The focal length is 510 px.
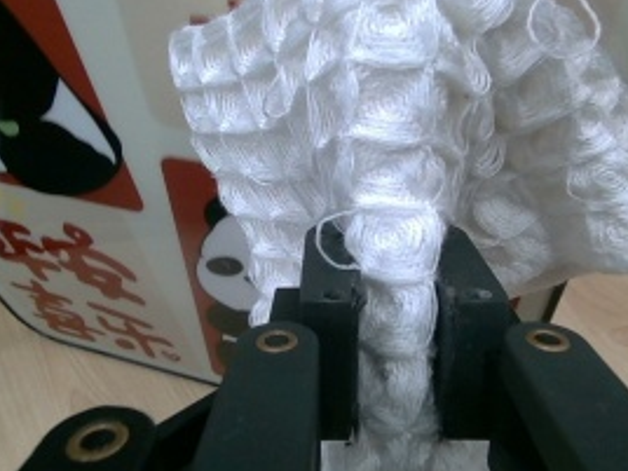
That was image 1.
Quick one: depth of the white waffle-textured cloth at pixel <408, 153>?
7.8 centimeters
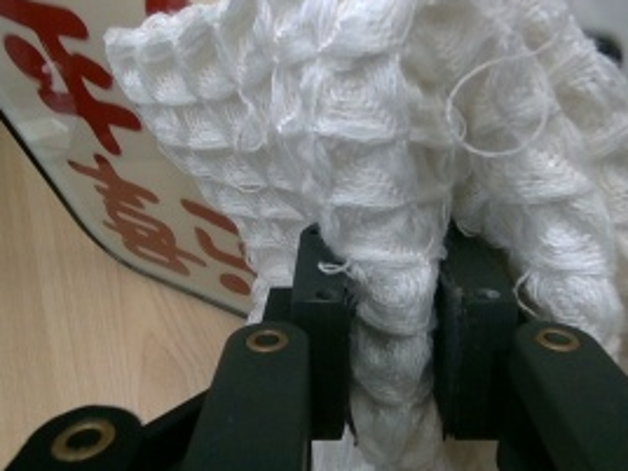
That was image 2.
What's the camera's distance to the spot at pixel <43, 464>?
5.5 centimeters
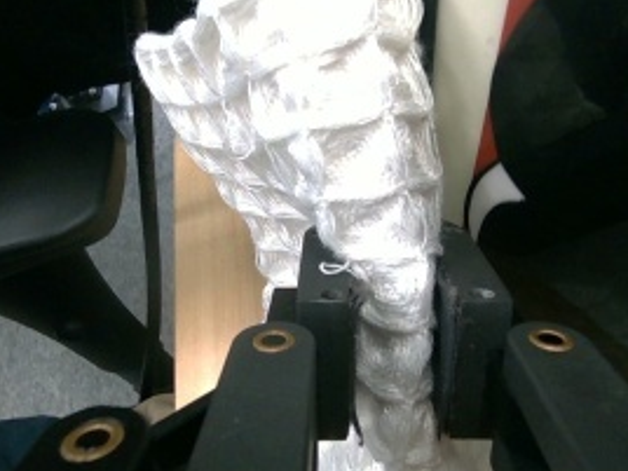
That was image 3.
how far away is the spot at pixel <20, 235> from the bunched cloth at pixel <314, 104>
21.5 centimeters
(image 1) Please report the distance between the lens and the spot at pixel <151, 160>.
17.9 centimeters
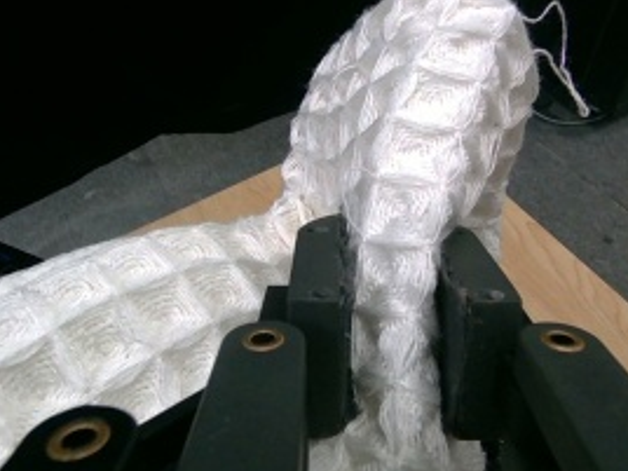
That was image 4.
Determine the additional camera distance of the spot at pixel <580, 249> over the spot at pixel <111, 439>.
114.2 centimeters
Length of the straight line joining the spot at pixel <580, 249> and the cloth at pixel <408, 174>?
127.8 centimeters
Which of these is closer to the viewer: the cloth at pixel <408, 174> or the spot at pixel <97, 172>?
The cloth at pixel <408, 174>
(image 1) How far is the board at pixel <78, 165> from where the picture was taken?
19.4 centimeters
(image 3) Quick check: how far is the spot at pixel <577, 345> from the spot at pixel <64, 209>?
23.8 centimeters
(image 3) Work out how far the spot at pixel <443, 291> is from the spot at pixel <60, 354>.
128.6 centimeters
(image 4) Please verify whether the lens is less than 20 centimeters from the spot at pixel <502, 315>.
Yes
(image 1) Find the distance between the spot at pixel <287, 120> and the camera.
9.1 centimeters
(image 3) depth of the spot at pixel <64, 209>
24.8 centimeters
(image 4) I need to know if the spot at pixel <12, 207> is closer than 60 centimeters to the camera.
No
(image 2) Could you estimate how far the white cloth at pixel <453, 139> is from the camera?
7.7 centimeters
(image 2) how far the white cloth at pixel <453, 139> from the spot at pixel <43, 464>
6.7 centimeters
